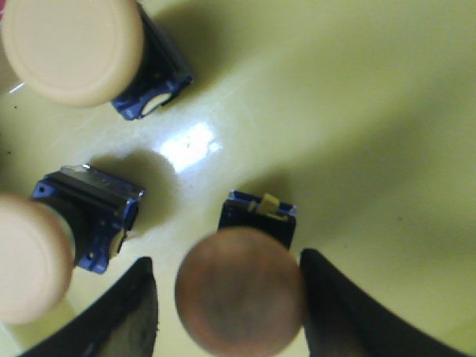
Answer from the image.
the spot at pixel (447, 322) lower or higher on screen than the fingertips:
lower
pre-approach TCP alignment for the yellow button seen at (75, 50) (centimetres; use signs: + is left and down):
(+4, -7)
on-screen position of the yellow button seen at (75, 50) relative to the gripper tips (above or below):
above
